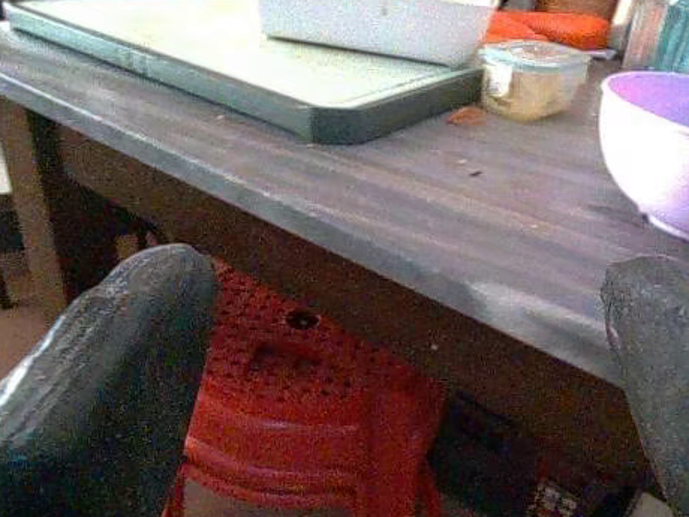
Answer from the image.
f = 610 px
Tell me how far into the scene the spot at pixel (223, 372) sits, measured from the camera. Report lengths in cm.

The spot at pixel (223, 372) sits about 57.3 centimetres away.

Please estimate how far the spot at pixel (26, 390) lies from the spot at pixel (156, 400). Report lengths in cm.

That's roughly 1.6 centimetres.

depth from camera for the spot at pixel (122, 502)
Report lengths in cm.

6.9 centimetres, roughly.

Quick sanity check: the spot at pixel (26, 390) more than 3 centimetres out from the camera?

yep

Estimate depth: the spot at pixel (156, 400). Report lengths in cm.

The camera is 7.6 centimetres from the spot at pixel (156, 400).

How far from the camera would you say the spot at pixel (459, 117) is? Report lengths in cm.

Maybe 43.4 centimetres.

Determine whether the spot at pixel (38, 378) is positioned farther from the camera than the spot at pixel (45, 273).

nope

